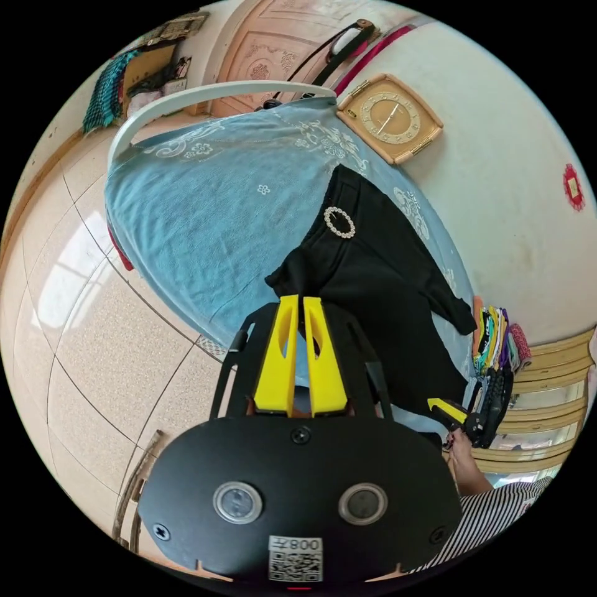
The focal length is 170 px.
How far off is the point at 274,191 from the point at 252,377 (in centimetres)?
26.7

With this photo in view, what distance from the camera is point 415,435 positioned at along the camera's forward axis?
0.143 feet

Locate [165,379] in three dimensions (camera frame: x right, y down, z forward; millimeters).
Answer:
(-515, 284, 508)

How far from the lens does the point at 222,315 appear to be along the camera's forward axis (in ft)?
0.639

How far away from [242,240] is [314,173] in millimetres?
221

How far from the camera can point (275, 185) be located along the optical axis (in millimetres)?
243

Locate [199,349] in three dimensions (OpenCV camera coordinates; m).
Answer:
(-0.382, 0.172, 0.582)

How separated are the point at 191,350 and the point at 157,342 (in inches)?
5.57

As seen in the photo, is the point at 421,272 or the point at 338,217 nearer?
the point at 338,217

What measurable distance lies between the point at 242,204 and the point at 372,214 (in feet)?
0.865

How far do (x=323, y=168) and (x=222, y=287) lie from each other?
0.324 m

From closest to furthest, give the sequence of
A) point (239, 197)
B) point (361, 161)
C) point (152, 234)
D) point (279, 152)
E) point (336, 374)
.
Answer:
point (336, 374)
point (152, 234)
point (239, 197)
point (279, 152)
point (361, 161)

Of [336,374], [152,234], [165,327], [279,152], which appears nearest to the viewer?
[336,374]

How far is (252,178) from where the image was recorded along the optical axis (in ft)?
0.741

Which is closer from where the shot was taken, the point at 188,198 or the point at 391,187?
the point at 188,198

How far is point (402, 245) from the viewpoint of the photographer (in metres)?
0.365

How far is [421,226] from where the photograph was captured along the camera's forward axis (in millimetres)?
491

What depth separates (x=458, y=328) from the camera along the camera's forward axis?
0.515 m

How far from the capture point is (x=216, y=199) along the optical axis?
0.195 metres

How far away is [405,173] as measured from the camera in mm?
548

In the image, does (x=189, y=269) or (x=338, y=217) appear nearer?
(x=189, y=269)

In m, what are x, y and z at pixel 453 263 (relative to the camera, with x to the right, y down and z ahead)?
(0.686, -0.181, 0.604)

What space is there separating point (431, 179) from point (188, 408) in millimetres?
1399
